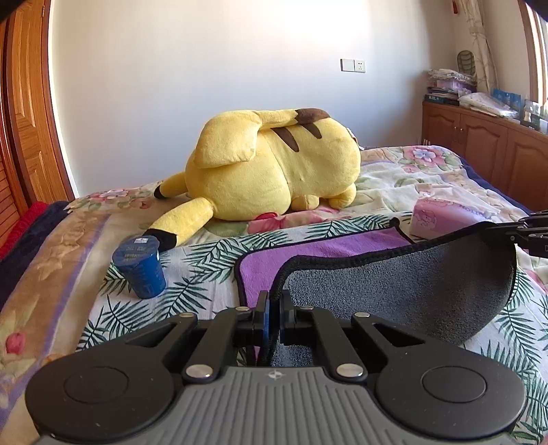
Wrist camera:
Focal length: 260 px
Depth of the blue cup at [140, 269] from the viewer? 28.3 cm.
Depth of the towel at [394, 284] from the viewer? 18.6 cm.
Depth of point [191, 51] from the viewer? 108.7 cm.
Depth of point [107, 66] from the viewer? 98.7 cm.
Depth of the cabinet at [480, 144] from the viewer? 105.7 cm.
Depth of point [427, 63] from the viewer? 128.0 cm.
